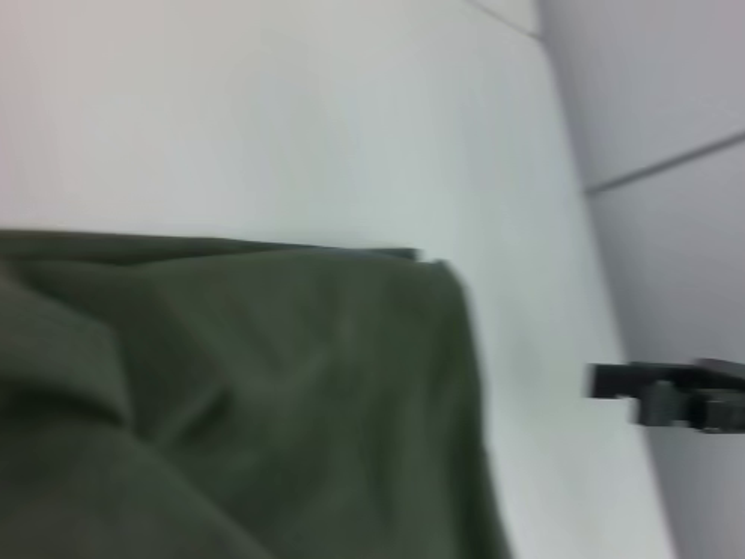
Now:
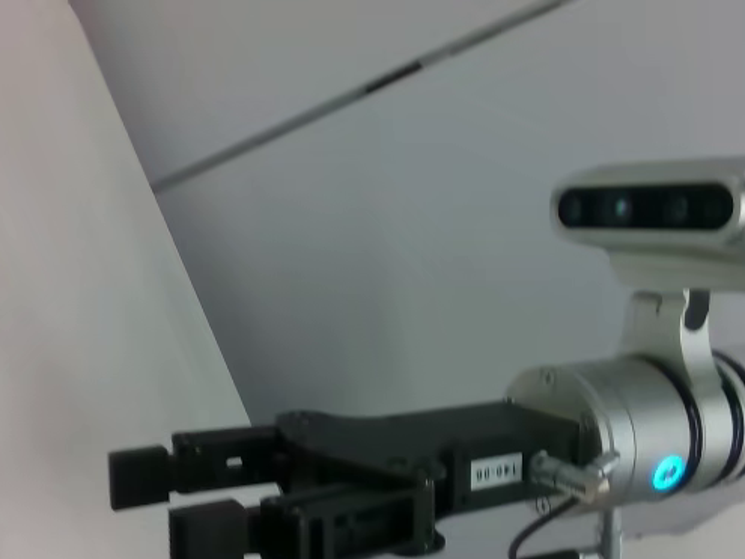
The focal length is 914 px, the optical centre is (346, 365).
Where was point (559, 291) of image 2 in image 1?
out of view
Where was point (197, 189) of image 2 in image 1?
[621, 195]
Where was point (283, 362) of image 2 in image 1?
[671, 338]
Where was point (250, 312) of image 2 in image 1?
[649, 295]
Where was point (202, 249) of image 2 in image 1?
[617, 242]
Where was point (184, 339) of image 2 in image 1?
[598, 308]
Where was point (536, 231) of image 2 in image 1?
out of view
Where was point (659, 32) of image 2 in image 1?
out of view
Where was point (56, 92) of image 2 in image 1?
[536, 121]
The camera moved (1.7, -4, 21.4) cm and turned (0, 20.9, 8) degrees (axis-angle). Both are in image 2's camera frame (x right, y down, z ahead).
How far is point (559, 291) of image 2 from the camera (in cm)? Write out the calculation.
In image 1: out of view, so can't triangulate
Depth by eye ≈ 62.0 cm
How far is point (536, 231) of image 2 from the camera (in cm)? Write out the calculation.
In image 1: out of view, so can't triangulate
Depth by eye ≈ 61.4 cm
